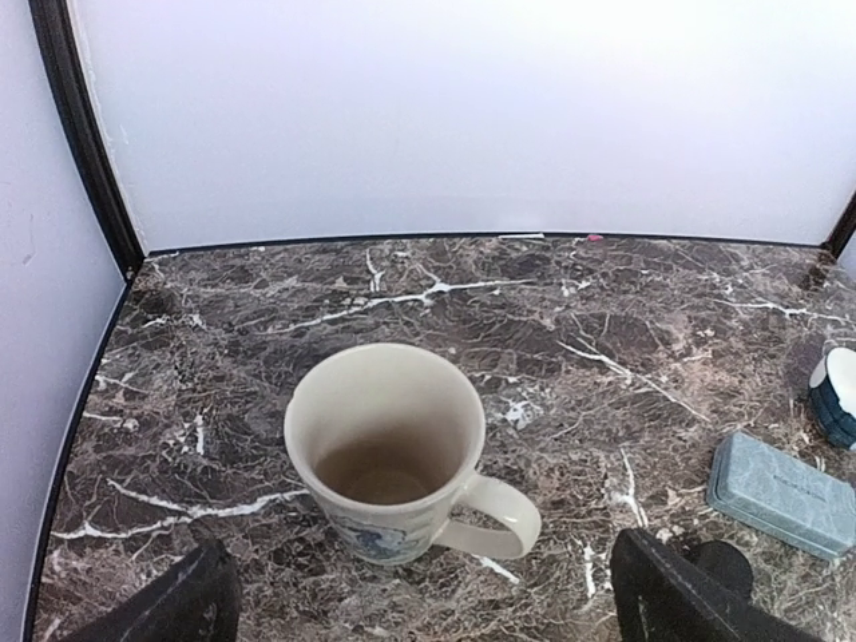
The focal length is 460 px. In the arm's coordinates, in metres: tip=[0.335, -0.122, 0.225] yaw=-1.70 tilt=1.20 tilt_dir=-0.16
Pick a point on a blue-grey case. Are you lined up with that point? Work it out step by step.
Blue-grey case: pixel (763, 487)
Where the gripper would land if lowered vertically: below the picture
Error right in the picture ≈ 0.286 m
Error up in the picture ≈ 0.073 m
Picture right, in the arm's axes = (cos(yaw), sin(yaw)) = (cos(-1.70), sin(-1.70)) = (-0.129, -0.992)
Picture up, in the arm's axes = (-sin(yaw), cos(yaw)) = (0.992, -0.129)
Move = error right · picture right + error up · picture up = 0.286 · (-0.129, -0.992) + 0.073 · (0.992, -0.129) = (0.036, -0.293) m
Target = tip + move = (0.335, -0.122) + (0.036, -0.293) = (0.371, -0.415) m
Length of the move = √(0.036² + (-0.293)²) = 0.295 m
Lined up (within 0.02 m)? 0.295 ≥ 0.02, so no
